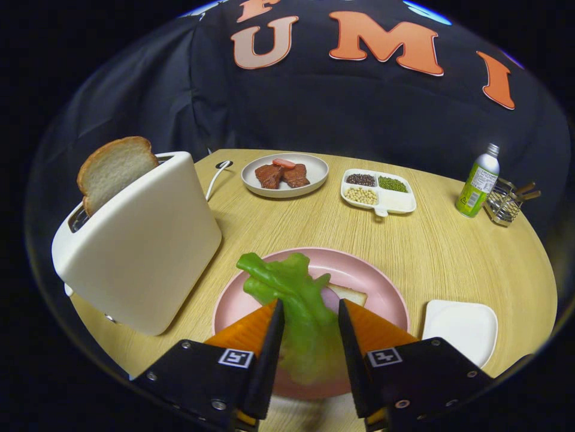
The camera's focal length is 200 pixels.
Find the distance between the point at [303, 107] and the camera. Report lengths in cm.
About 61 cm
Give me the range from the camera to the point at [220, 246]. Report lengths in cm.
About 29 cm
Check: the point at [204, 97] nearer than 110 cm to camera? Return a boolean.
True
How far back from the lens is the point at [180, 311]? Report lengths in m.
About 0.19 m
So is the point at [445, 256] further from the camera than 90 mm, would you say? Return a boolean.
True
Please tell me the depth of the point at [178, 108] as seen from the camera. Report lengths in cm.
About 66 cm
